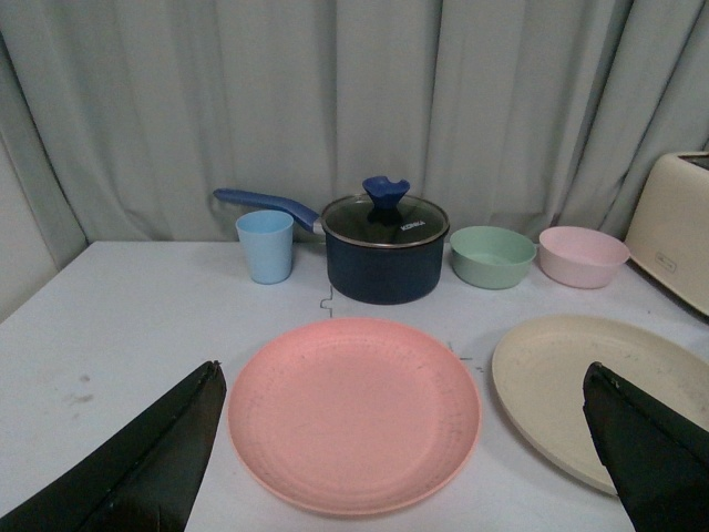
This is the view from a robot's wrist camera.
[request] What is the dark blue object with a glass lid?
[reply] A saucepan
[request] please estimate depth for the surface at (260, 201)
Answer in a sentence.
[reply] From the viewpoint of this photo, the surface at (260, 201) is 62.8 cm away.
[request] Estimate the camera's range to the pink plate located at (355, 413). Answer in a sentence.
[reply] In this image, the depth of the pink plate located at (355, 413) is roughly 41.7 cm.
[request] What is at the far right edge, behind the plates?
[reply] A cream-colored toaster
[request] Which of the surface at (482, 194) and the surface at (449, 402) is at the front, depth-wise? Answer in a sentence.
[reply] Depth-wise, of the surface at (482, 194) and the surface at (449, 402), the nearer is the surface at (449, 402).
[request] Tell me how far into the scene the beige plate located at (554, 382) sits, measured from the camera. Answer in a sentence.
[reply] The camera is separated from the beige plate located at (554, 382) by 44.3 cm.
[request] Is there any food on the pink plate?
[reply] No, the pink plate is empty.
